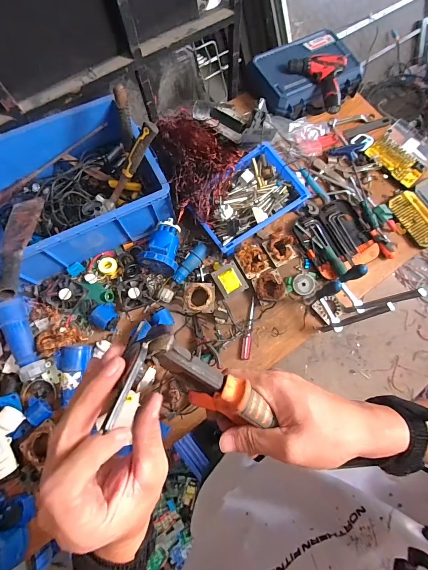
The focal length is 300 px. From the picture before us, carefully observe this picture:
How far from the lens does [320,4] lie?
1.558m

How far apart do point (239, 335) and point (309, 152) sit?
0.656 meters

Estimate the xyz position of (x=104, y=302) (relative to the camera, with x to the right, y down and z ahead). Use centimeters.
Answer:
(-28.9, 4.3, 84.3)

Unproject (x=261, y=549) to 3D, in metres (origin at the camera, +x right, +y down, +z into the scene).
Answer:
(0.050, 0.266, 0.325)

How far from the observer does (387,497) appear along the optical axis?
350mm

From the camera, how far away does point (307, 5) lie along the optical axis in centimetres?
152.2

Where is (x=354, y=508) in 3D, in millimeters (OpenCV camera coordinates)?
(137, 214, 301)

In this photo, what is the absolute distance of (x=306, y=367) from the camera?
1515 millimetres

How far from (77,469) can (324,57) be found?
1221mm

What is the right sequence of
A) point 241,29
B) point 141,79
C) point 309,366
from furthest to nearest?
1. point 241,29
2. point 309,366
3. point 141,79

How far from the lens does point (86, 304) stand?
0.840 meters

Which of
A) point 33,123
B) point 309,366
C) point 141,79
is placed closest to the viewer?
point 33,123

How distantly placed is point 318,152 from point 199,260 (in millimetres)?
567

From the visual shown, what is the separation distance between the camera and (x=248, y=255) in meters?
0.845

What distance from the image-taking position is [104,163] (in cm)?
93.2

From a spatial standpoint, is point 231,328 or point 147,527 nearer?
point 147,527

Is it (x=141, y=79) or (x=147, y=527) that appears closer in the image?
(x=147, y=527)

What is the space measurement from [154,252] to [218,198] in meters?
0.246

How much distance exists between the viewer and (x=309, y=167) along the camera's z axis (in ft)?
3.076

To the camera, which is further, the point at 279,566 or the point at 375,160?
the point at 375,160

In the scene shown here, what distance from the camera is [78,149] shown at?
91.9cm

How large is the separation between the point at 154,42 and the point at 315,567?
1173mm

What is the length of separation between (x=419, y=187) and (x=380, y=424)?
1010 millimetres
